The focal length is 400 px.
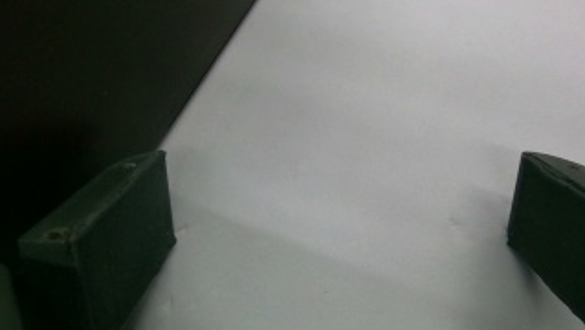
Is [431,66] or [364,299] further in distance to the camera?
[431,66]

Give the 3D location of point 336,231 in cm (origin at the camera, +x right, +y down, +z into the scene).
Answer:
(1.4, 2.1, 12.7)

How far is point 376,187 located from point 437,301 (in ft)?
0.127

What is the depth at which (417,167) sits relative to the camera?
13.4 cm

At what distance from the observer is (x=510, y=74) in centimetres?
14.5

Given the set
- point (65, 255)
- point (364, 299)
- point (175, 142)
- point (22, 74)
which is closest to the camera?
point (65, 255)

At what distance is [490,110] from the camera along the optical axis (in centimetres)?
14.0

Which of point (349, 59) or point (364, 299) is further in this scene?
point (349, 59)

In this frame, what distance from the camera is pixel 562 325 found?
0.308 ft

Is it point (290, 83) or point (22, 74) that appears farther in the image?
point (290, 83)

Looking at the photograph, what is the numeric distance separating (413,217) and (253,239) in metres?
0.051

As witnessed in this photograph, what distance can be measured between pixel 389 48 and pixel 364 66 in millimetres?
14

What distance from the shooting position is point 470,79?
0.146 metres

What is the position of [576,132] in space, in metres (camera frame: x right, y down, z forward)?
(0.099, -0.011, 0.134)

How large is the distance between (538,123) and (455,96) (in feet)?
0.097

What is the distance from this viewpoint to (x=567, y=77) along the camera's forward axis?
0.468 ft

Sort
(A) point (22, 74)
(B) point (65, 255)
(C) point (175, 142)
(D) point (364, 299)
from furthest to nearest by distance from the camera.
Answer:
(C) point (175, 142) > (D) point (364, 299) > (A) point (22, 74) > (B) point (65, 255)

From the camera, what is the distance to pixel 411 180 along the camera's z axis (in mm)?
132

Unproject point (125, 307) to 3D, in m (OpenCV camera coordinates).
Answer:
(-0.032, 0.028, 0.080)

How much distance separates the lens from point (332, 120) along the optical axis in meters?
0.144

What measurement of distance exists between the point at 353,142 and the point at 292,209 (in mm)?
32

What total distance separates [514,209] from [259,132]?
8.5 cm

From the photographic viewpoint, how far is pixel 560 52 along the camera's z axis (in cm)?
14.7
